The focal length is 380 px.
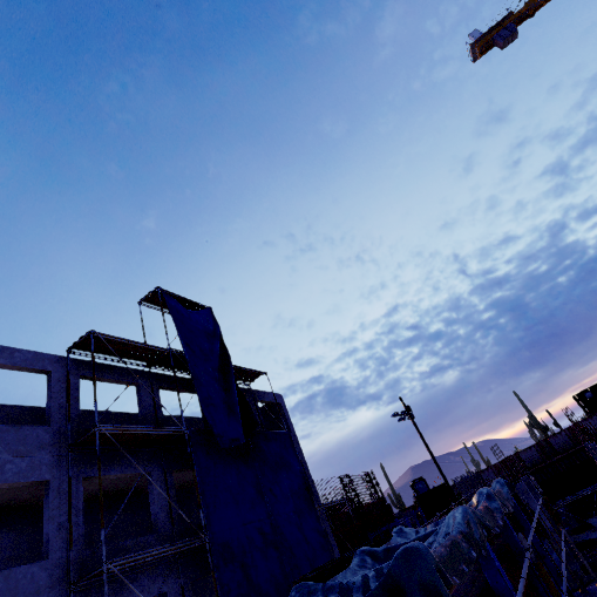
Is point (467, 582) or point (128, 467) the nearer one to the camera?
point (467, 582)

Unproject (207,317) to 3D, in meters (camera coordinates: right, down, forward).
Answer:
(-5.40, 1.00, 22.34)

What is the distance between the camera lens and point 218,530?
49.0 ft

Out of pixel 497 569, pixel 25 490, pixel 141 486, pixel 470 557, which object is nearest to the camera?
pixel 470 557

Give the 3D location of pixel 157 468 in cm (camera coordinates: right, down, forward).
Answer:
(-589, 703, 1640)

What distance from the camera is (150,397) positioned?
717 inches

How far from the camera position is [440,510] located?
4041cm

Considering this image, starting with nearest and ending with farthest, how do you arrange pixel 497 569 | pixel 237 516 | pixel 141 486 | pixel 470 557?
1. pixel 470 557
2. pixel 497 569
3. pixel 237 516
4. pixel 141 486

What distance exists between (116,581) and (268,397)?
47.7 ft

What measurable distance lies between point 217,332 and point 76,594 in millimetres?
12423

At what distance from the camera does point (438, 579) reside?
95.2 inches

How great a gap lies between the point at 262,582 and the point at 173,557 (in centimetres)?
353

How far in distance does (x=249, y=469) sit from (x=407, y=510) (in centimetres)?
4505

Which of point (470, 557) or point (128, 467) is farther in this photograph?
point (128, 467)

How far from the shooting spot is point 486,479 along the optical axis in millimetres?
48327

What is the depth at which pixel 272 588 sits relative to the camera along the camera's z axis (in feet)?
50.9

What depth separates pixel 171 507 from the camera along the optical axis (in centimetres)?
1595

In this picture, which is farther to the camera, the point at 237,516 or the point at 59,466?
the point at 237,516

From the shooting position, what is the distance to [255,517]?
16.9 m

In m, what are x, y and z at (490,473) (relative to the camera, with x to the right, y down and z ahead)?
(24.84, 22.29, 50.17)

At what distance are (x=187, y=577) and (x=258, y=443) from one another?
6.20m

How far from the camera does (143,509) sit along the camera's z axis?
63.6ft

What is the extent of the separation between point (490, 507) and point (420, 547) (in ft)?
10.9
